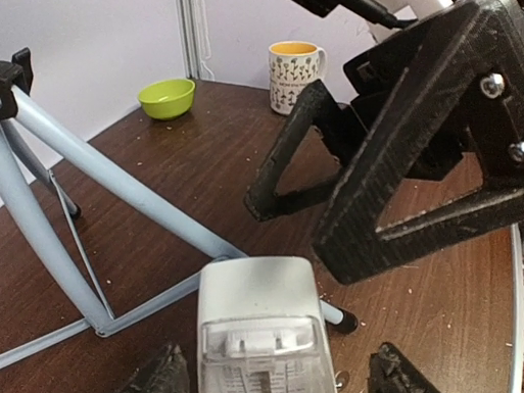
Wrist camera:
**Question:** With 0.3 m more along my pointing direction, would I still be short of the tripod leg at column 21, row 150?
**Answer:** no

**Question:** Compute the depth of the white metronome in camera coordinates. (in m)
**Answer:** 0.091 m

**Question:** Say whether the arm needs to shift left or right to align with the tripod leg at column 21, row 150.
**Answer:** left

**Question:** Homework: in the wrist camera image, how far above or below the gripper axis is the white metronome in m?
**Answer:** 0.003 m up

**Question:** Which way is the white metronome from the fingertips, left or right, and how far in m?
**Answer:** 0.004 m to the left

**Question:** Relative to the claw's center line in the wrist camera, how far up or down is the tripod leg at column 21, row 150 in m?
**Answer:** 0.023 m up

